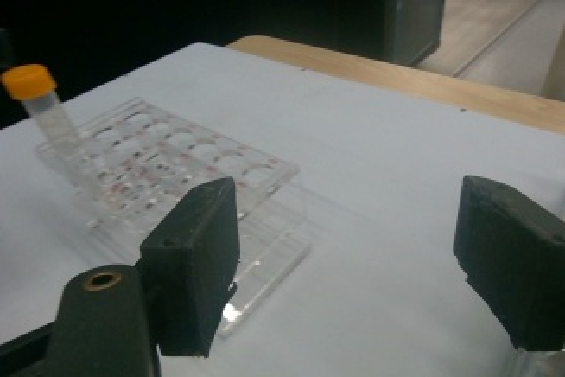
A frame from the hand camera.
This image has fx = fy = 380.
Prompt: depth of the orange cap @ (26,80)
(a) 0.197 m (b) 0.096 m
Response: a

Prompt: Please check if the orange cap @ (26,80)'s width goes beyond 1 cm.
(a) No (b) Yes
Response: b

